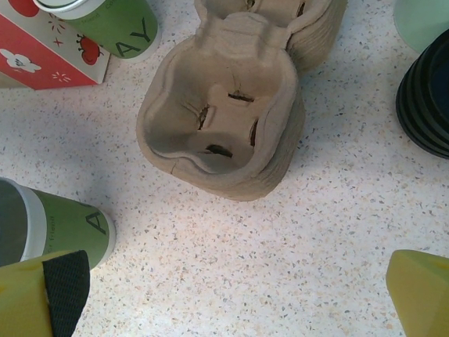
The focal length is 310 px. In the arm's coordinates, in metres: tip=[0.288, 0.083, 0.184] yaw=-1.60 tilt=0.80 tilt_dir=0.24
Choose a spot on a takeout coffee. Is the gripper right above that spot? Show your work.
Takeout coffee: at (61, 223)
Spot straight below the gripper: (290, 254)
Offset right in the image ≈ -0.163 m
Offset up in the image ≈ 0.024 m
Image right, in the arm's axes = (cos(yaw), sin(yaw)) = (cos(-1.60), sin(-1.60)) = (-0.029, -1.000)
Image up, in the arm's axes = (-sin(yaw), cos(yaw)) = (1.000, -0.029)
Move = offset right · image right + offset up · image up = -0.163 · (-0.029, -1.000) + 0.024 · (1.000, -0.029) = (0.029, 0.162) m
Target = tip + move = (0.288, 0.083) + (0.029, 0.162) = (0.317, 0.245) m
Distance to move = √(0.029² + 0.162²) = 0.165 m
Lined up (within 0.02 m)? 0.165 ≥ 0.02, so no
